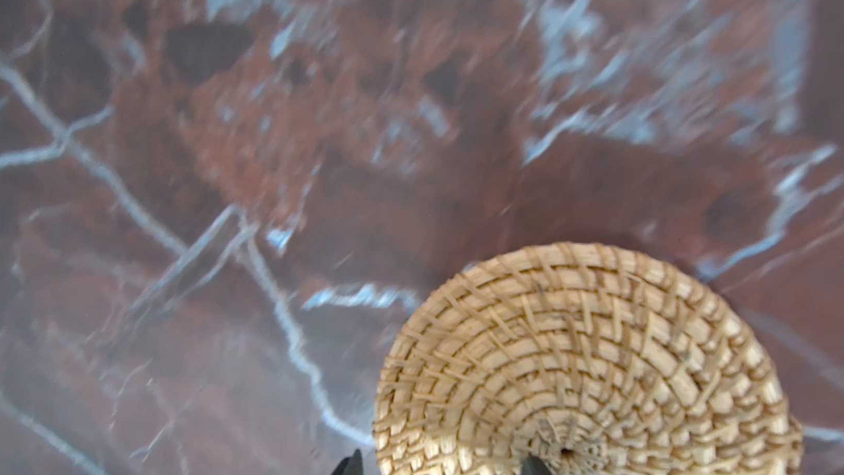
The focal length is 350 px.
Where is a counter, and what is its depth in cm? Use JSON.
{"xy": [160, 130], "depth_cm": 10.3}
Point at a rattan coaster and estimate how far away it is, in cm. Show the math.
Position in the image: (590, 400)
Opposite edges: (375, 416), (792, 416)
Size in pixels = 792 - 375 = 417 px
Real size ≈ 10.1 cm
Depth = focal length * real size / size in pixels = 350 * 10.1 / 417 = 8.5 cm
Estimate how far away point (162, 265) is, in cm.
11.3
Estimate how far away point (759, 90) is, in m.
0.074
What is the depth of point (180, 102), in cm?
10.0
